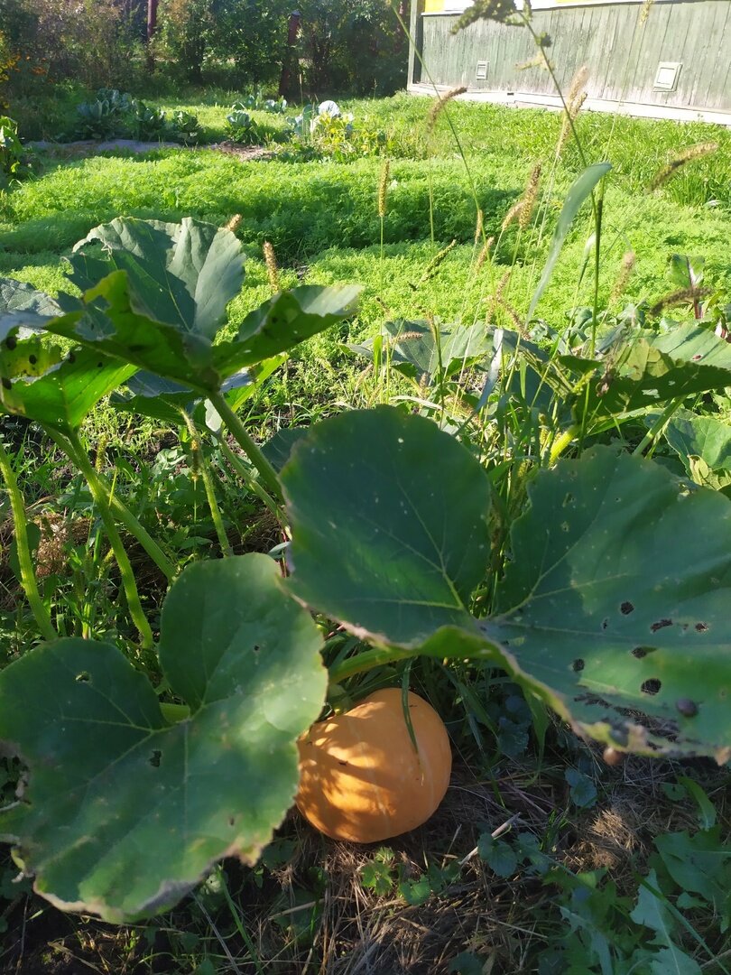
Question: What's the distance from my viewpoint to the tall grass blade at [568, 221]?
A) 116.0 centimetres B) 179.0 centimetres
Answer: A

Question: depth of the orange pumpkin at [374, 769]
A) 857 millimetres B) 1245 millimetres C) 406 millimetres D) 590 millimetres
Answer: B

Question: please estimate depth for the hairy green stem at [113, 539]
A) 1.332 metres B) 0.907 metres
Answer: A

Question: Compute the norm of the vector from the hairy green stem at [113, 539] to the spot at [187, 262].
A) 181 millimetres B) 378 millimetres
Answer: B

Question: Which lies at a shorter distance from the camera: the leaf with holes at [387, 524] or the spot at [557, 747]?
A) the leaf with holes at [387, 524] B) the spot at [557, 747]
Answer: A

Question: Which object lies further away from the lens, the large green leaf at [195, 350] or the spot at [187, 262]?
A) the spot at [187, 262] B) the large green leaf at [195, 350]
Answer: A

